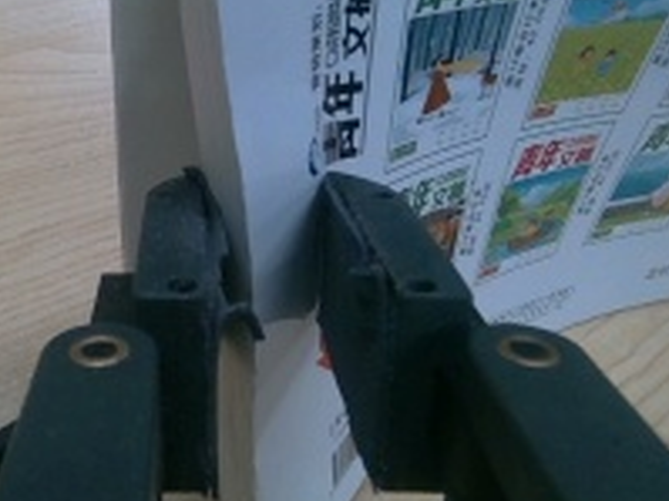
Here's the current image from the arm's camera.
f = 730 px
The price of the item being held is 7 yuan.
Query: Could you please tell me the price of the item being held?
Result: 7 yuan
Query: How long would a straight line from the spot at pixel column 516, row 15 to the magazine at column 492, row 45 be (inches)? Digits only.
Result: 0.2
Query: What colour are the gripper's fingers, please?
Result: Black
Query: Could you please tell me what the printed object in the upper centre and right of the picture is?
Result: A magazine
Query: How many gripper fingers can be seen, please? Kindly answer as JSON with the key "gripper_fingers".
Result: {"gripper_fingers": 2}
